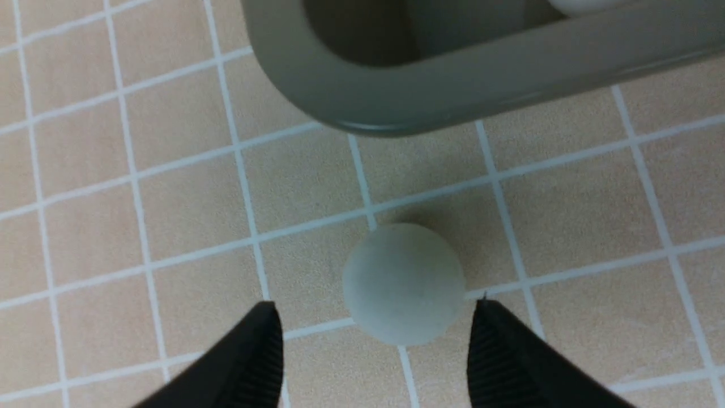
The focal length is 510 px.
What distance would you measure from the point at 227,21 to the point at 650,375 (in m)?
0.208

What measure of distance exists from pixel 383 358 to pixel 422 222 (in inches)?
2.03

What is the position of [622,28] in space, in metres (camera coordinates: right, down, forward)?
(0.049, -0.035, 0.098)

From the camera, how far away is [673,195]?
0.566 feet

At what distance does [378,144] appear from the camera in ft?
0.645

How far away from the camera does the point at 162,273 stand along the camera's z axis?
20.9 centimetres

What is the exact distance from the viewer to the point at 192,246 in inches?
8.17

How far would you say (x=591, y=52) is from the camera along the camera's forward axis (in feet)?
0.322

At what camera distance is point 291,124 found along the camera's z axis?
205 millimetres

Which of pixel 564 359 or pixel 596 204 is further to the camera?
pixel 596 204

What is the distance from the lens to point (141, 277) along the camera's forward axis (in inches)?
8.30

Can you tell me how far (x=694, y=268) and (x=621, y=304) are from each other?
26mm

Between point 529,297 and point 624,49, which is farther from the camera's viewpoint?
point 529,297

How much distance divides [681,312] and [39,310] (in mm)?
247

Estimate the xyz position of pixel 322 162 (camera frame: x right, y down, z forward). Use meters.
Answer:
(-0.017, -0.019, 0.200)

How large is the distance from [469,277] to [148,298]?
0.128 metres

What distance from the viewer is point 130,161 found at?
218mm

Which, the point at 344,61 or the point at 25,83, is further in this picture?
the point at 25,83

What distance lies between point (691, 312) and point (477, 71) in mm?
122

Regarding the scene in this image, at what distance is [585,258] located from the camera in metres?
0.176

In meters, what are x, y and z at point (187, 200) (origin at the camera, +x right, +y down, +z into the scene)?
(-0.073, -0.004, 0.211)

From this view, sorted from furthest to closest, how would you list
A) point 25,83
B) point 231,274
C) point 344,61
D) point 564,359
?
point 25,83 > point 231,274 > point 344,61 > point 564,359

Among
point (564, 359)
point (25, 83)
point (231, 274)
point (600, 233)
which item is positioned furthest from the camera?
point (25, 83)
